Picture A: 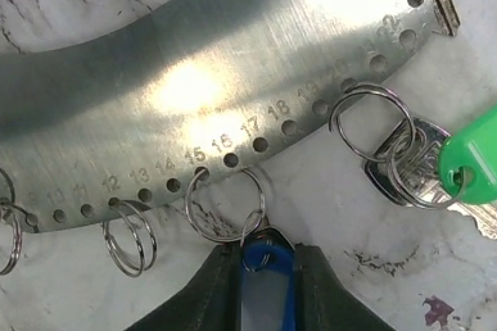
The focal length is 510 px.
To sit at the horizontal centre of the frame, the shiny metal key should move left.
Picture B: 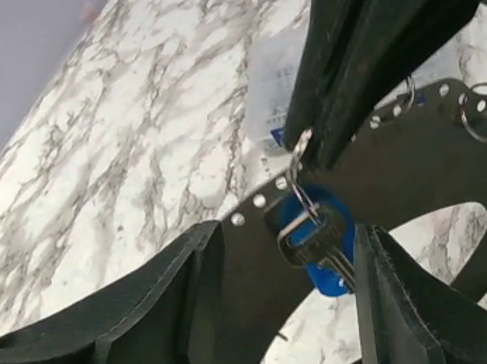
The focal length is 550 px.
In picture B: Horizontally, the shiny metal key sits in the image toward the right.
